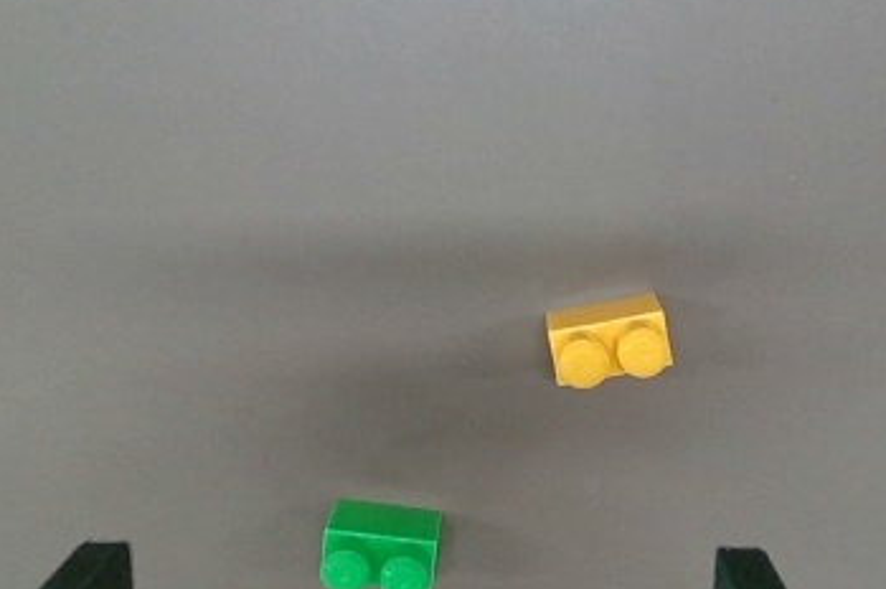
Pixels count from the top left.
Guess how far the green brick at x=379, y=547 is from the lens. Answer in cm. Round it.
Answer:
54 centimeters or so.
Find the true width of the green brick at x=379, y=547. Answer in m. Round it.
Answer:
0.06 meters
